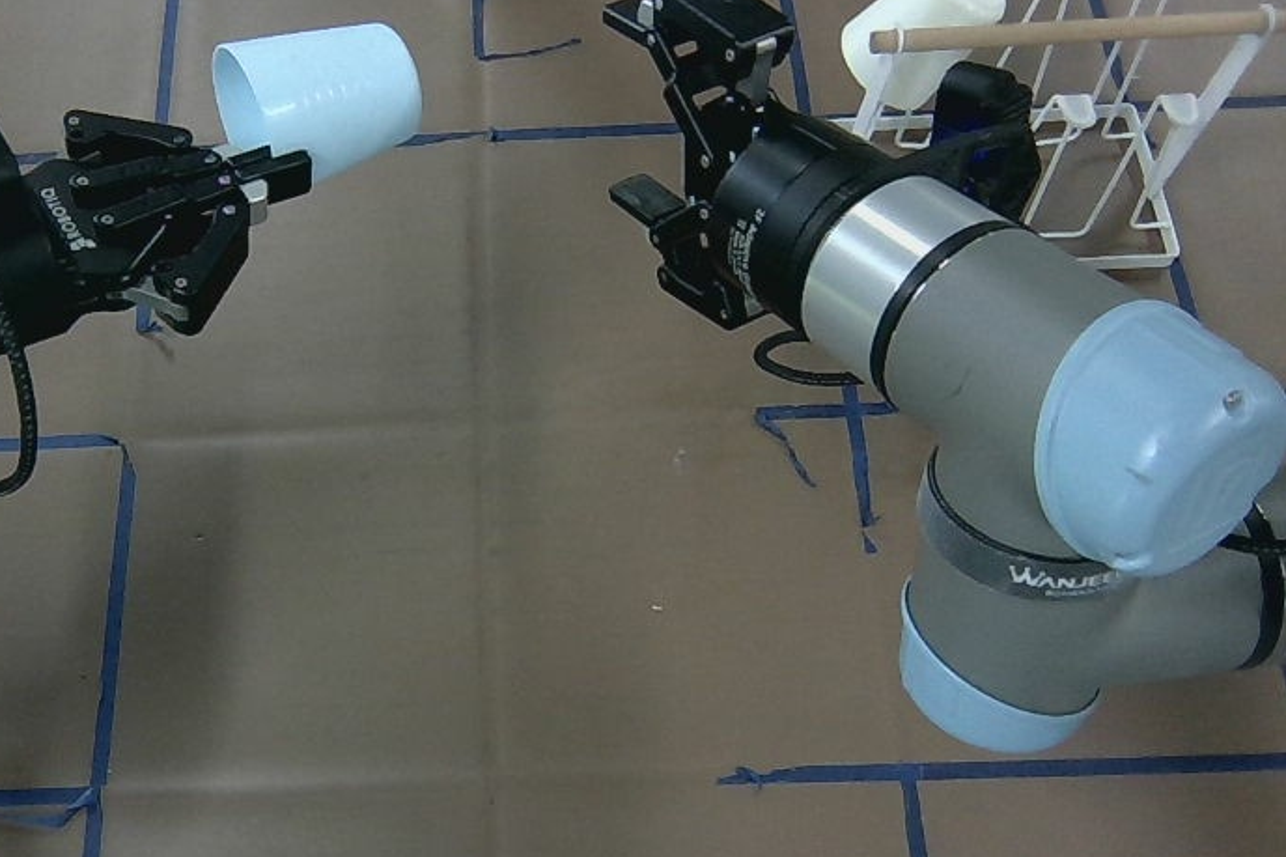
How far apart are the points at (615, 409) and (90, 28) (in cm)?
53.4
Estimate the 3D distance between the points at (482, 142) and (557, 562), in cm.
33.9
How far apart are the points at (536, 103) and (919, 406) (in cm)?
60.3
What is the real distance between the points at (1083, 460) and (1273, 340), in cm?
61.2
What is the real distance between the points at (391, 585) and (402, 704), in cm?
7.8
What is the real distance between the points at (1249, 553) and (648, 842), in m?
0.399
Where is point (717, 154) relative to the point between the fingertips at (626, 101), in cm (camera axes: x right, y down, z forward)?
2.8, 4.3, -7.9
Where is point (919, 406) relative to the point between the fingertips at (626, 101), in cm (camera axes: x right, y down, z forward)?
7.9, 15.0, -17.0
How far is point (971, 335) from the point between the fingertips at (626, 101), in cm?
25.0
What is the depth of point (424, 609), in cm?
83.4
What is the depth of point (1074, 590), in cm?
44.5
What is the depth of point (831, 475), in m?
0.862
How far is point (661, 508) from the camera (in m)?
0.855
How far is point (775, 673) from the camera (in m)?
0.804
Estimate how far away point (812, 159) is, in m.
0.492
